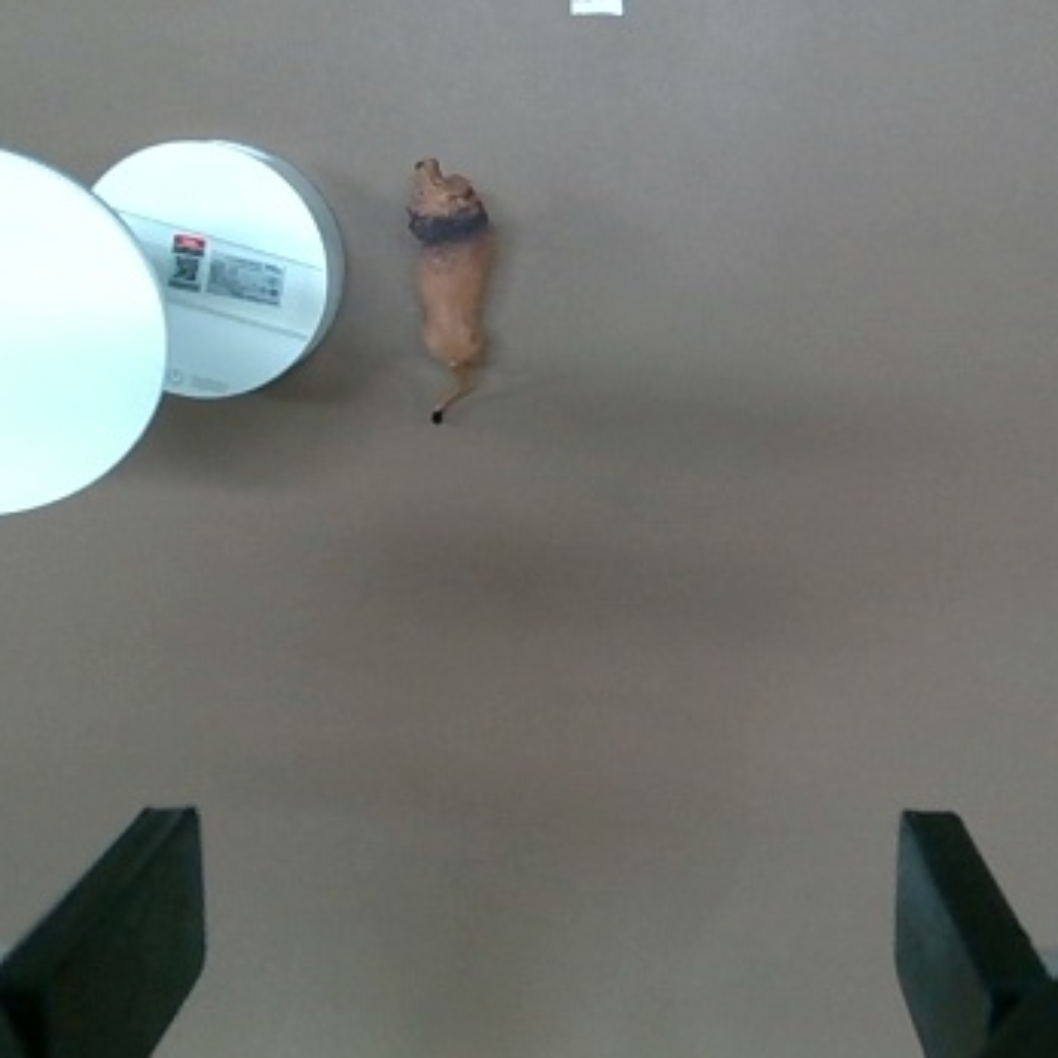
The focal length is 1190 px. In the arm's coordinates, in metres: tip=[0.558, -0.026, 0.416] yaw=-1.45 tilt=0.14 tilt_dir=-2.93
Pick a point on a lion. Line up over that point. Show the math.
Lion: pixel (449, 282)
Going straight down, the gripper lands at: (596, 321)
Gap right in the image ~ -0.062 m
Gap up in the image ~ 0.029 m
Image right, in the arm's axes = (cos(yaw), sin(yaw)) = (cos(-1.45), sin(-1.45)) = (0.121, -0.993)
Image up, in the arm's axes = (-sin(yaw), cos(yaw)) = (0.993, 0.121)
Move = gap right * image right + gap up * image up = -0.062 * (0.121, -0.993) + 0.029 * (0.993, 0.121) = (0.021, 0.065) m
New position = tip + move = (0.558, -0.026) + (0.021, 0.065) = (0.579, 0.039) m
Distance to move = sqrt(0.021**2 + 0.065**2) = 0.068 m
Lined up before the move (within 0.02 m)? 0.068 >= 0.02, so no
